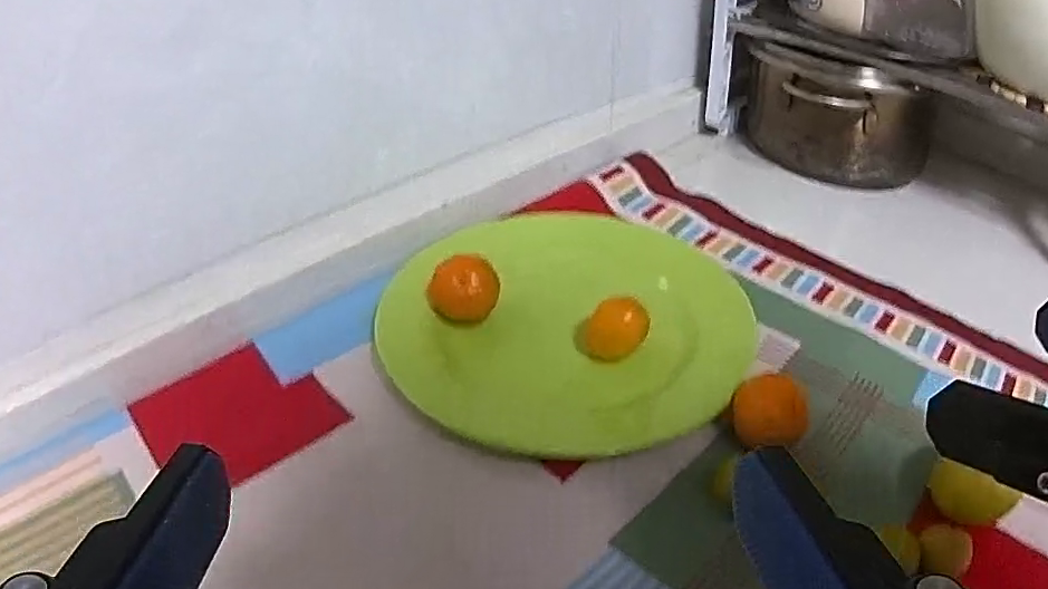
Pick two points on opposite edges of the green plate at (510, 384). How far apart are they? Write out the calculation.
Real size ~ 21.8 cm
Edge pixels: (374, 335), (756, 335)
Size in pixels = 756 - 374 = 382 px
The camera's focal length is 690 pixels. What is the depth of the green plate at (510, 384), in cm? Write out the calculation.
Depth = focal length * real size / size in pixels = 690 * 21.8 / 382 = 39.4 cm
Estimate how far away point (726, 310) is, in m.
0.393
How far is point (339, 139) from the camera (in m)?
0.408
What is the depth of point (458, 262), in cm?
40.3
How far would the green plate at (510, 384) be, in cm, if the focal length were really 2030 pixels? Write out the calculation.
Depth = focal length * real size / size in pixels = 2030 * 21.8 / 382 = 115.8 cm
